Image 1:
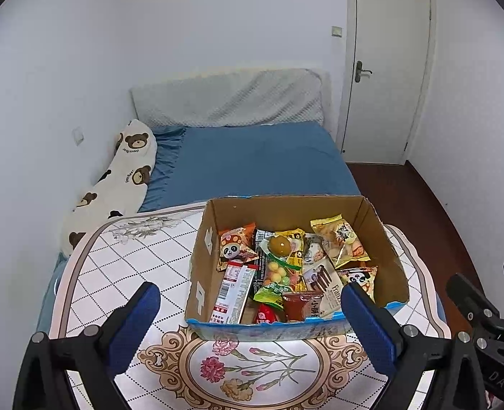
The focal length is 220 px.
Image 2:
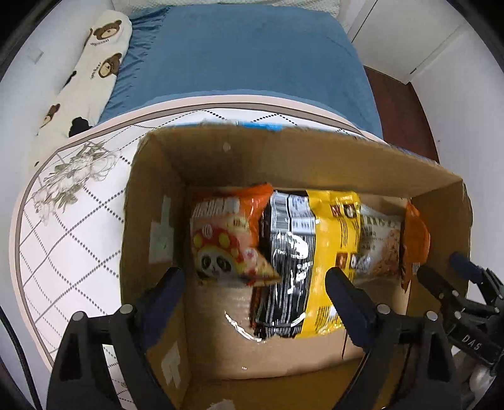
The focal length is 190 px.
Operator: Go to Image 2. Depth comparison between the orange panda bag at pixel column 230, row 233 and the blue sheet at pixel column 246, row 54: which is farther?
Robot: blue sheet
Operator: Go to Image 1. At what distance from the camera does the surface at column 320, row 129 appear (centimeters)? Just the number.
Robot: 146.1
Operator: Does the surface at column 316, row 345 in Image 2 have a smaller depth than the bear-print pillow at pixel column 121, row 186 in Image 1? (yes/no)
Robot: Yes.
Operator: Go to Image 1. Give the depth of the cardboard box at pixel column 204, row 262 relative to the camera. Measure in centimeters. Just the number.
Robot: 37.0
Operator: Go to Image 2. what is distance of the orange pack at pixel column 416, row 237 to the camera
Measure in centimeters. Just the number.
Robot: 16.8
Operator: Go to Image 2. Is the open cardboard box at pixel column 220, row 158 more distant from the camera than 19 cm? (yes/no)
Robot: No.
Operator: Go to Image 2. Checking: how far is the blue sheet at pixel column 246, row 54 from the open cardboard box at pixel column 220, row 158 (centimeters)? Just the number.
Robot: 72.8
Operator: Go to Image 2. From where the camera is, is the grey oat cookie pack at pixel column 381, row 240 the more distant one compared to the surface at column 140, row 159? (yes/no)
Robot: Yes.
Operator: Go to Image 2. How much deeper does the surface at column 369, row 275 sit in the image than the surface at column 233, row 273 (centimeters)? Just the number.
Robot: 3.1
